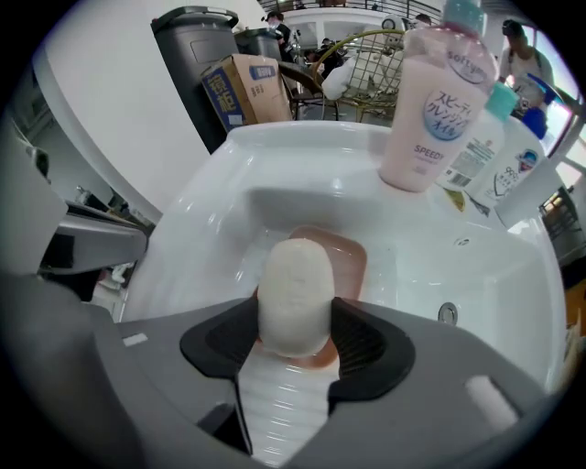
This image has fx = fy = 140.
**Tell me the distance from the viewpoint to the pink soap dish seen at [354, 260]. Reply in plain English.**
Depth: 139 mm.

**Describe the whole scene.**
A gripper with black fingertips holds a whitish, soap-like bar over a white sink with a pinkish dish in it. Several bottles stand on the sink's rim at the right. Behind it are dark bins, a cardboard box, a wire basket and a few people in a bright room.

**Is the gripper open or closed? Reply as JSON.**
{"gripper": "closed", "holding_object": true}

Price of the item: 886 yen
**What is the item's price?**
The item's price is 886 yen.

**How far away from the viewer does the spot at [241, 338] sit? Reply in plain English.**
Approximately 69 mm.

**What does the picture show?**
A gripper holds a white, rounded bar that looks like soap above a pinkish dish in a white sink.

